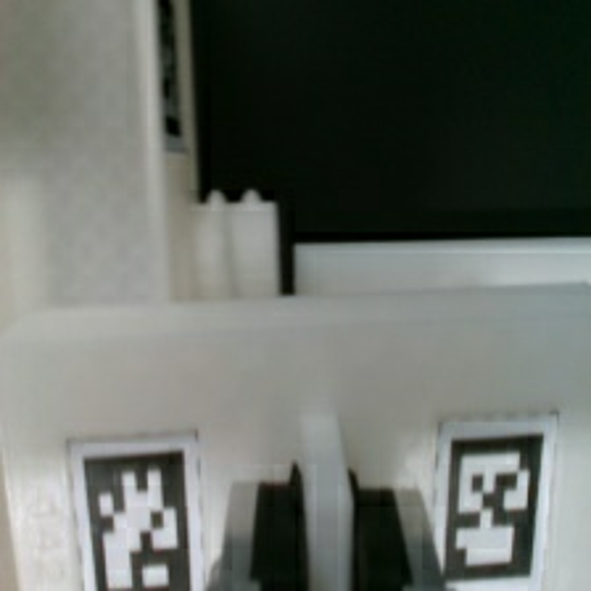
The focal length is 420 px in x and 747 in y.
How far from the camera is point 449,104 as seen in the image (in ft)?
0.473

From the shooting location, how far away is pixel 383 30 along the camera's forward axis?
14.0 centimetres

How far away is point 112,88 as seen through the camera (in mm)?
133

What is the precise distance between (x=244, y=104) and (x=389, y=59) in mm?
50

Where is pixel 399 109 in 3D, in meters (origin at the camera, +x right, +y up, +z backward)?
(0.034, 0.035, -0.143)

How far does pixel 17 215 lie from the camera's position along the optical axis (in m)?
0.134

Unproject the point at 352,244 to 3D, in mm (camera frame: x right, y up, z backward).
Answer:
(18, 9, -142)

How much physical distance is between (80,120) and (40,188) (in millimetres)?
18

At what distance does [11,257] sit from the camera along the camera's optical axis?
0.135m

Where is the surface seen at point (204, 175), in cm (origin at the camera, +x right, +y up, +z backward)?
(-3.2, 2.2, -13.9)

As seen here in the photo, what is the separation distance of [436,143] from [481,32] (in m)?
0.025

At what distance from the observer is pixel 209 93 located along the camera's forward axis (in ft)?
0.450

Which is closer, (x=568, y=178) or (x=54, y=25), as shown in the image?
(x=54, y=25)

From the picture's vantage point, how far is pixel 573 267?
0.144 metres

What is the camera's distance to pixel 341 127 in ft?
0.465

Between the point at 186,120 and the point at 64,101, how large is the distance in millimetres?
38

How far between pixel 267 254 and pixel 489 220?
0.086 metres

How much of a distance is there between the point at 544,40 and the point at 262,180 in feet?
0.333

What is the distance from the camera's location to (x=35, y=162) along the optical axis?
0.437 feet
